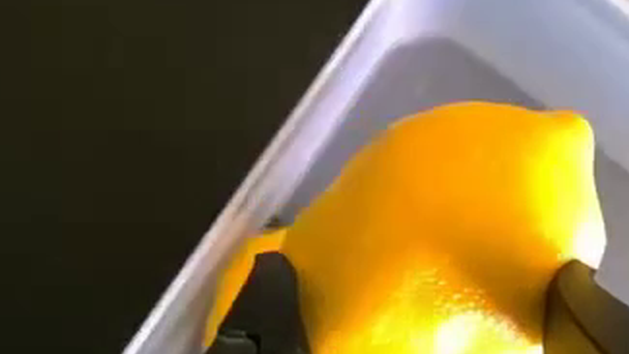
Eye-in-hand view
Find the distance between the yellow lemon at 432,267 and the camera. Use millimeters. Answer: about 92 millimeters
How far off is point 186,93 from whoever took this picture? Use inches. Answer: about 7.8 inches
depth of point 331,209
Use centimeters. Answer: about 10.5 centimeters
